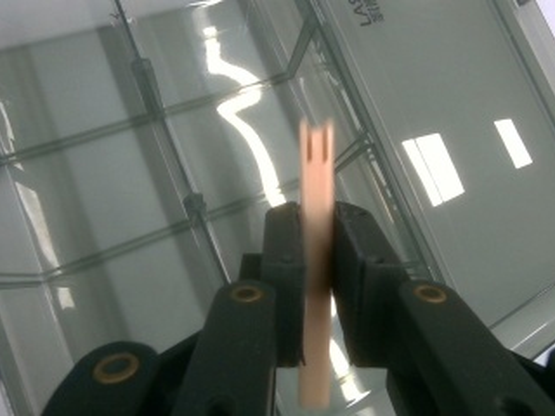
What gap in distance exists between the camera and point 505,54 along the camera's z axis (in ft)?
0.648

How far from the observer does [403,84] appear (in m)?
0.183

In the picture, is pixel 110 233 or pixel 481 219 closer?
pixel 110 233

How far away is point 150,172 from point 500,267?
16.4 cm

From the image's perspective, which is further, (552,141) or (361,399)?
(552,141)

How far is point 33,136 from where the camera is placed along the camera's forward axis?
15.0 cm

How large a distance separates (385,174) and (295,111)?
5.3 centimetres

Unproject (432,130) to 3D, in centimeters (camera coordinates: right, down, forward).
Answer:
(7.6, -3.8, 18.2)

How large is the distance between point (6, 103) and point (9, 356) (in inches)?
3.83

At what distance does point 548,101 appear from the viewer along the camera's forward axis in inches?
7.74

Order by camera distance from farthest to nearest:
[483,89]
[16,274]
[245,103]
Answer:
[483,89]
[245,103]
[16,274]

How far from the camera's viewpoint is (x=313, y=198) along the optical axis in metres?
0.087

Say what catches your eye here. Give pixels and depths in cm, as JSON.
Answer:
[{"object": "tan peg", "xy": [314, 260], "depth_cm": 9.0}]

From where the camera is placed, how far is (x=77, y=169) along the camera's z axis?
0.151 metres

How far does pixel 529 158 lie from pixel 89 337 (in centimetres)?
21.8

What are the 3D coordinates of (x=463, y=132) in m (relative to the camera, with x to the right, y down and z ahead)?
(0.093, -0.037, 0.186)

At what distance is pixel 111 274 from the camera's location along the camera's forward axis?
147mm

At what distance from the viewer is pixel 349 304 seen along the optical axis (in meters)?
0.078
